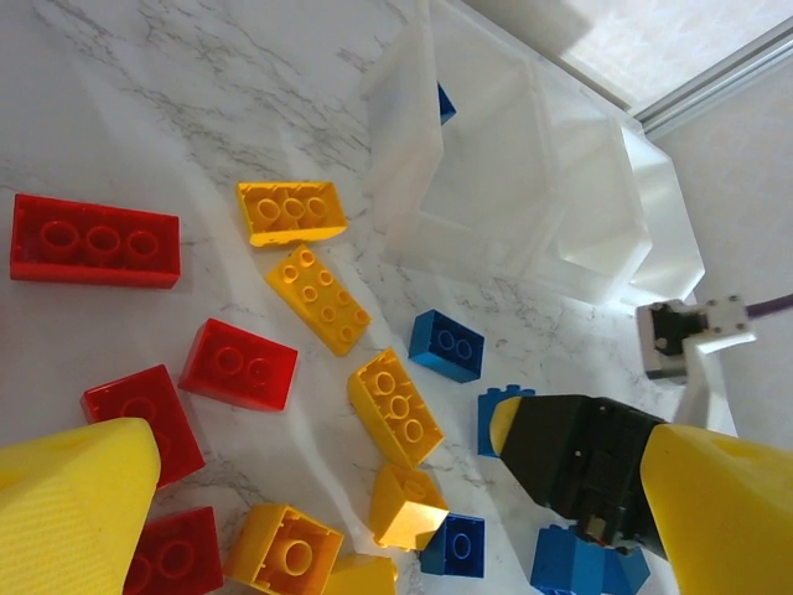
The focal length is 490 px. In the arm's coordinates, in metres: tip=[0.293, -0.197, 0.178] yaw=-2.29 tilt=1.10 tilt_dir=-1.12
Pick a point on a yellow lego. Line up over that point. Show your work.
Yellow lego: at (301, 279)
Where the gripper would land: (188, 482)
Gap right in the picture ≈ 0.046 m
Gap up in the picture ≈ 0.113 m
Picture right, in the arm's axes = (cos(yaw), sin(yaw)) = (cos(-2.29), sin(-2.29)) = (-0.659, -0.752)
Picture up, in the arm's axes = (-sin(yaw), cos(yaw)) = (0.752, -0.659)
Move = gap right · picture right + gap up · picture up = 0.046 · (-0.659, -0.752) + 0.113 · (0.752, -0.659) = (0.055, -0.109) m
New position = tip + move = (0.293, -0.197) + (0.055, -0.109) = (0.348, -0.306) m
Length of the move = √(0.055² + (-0.109)²) = 0.122 m
Lined up to begin with (within 0.02 m)? 0.122 ≥ 0.02, so no
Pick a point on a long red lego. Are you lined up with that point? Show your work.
Long red lego: at (65, 241)
Where the gripper would land: (188, 482)
Gap right in the picture ≈ -0.068 m
Gap up in the picture ≈ 0.092 m
Picture right, in the arm's axes = (cos(yaw), sin(yaw)) = (cos(-2.29), sin(-2.29)) = (-0.659, -0.752)
Picture up, in the arm's axes = (-sin(yaw), cos(yaw)) = (0.752, -0.659)
Move = gap right · picture right + gap up · picture up = -0.068 · (-0.659, -0.752) + 0.092 · (0.752, -0.659) = (0.114, -0.009) m
New position = tip + move = (0.293, -0.197) + (0.114, -0.009) = (0.407, -0.206) m
Length of the move = √(0.114² + (-0.009)²) = 0.114 m
Lined up (within 0.02 m)? 0.114 ≥ 0.02, so no
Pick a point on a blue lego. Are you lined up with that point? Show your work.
Blue lego: at (444, 346)
Where the gripper would land: (188, 482)
Gap right in the picture ≈ 0.149 m
Gap up in the picture ≈ 0.094 m
Picture right, in the arm's axes = (cos(yaw), sin(yaw)) = (cos(-2.29), sin(-2.29)) = (-0.659, -0.752)
Picture up, in the arm's axes = (-sin(yaw), cos(yaw)) = (0.752, -0.659)
Move = gap right · picture right + gap up · picture up = 0.149 · (-0.659, -0.752) + 0.094 · (0.752, -0.659) = (-0.028, -0.174) m
New position = tip + move = (0.293, -0.197) + (-0.028, -0.174) = (0.265, -0.371) m
Length of the move = √((-0.028)² + (-0.174)²) = 0.176 m
Lined up (within 0.02 m)? 0.176 ≥ 0.02, so no
